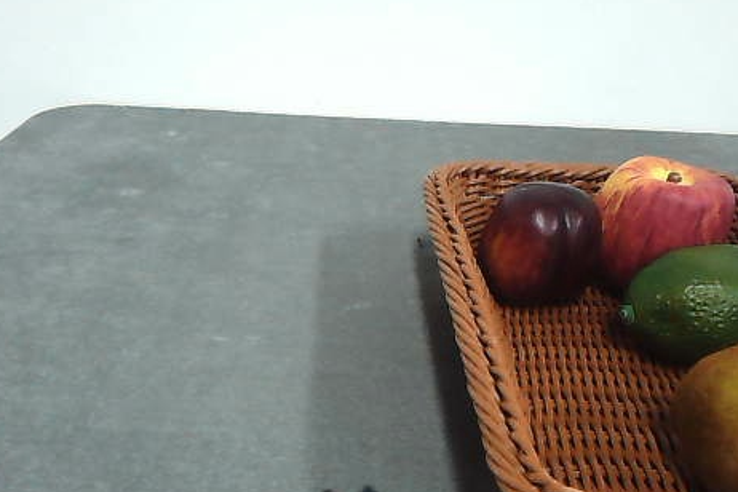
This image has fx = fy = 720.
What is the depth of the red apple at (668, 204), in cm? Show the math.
Physical size ≈ 6.7 cm
Endpoints: (603, 233), (726, 179)
Apparent size = √((726 - 603)² + (233 - 179)²) = 134 px
Distance = focal length · physical size / apparent size = 720 · 6.7 / 134 = 36.0 cm
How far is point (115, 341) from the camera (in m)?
0.364
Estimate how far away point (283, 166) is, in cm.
58.6
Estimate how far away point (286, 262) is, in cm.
44.4
